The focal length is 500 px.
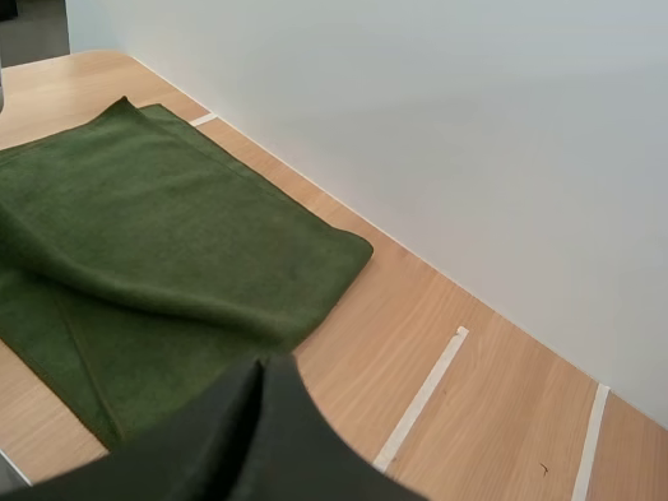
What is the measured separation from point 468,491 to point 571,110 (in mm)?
352

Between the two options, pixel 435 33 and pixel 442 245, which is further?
pixel 442 245

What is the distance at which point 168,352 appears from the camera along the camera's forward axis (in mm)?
431

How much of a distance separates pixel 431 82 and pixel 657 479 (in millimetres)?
462

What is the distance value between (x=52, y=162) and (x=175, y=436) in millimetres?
566

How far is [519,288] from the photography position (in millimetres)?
570

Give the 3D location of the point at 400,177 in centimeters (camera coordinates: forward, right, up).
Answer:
(58.7, 7.9, 8.6)

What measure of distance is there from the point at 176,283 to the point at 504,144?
1.165ft

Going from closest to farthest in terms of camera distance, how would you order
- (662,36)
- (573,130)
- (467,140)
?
(662,36), (573,130), (467,140)

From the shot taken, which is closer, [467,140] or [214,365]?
[214,365]

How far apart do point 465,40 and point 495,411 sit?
1.199 ft

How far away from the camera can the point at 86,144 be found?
1.895 feet

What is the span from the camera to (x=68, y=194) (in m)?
0.516

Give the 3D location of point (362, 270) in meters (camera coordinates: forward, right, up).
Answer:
(0.580, 0.033, -0.024)

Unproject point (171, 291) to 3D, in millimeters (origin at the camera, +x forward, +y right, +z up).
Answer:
(471, -156, -39)

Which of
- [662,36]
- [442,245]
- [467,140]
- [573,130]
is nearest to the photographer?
[662,36]

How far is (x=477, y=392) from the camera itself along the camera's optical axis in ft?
1.665

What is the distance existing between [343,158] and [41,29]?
2.006m

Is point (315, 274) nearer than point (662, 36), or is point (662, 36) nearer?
point (662, 36)

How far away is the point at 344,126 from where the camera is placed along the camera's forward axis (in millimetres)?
596

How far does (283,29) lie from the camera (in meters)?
0.576

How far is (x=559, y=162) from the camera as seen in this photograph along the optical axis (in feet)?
1.568

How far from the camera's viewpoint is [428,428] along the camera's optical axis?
460mm
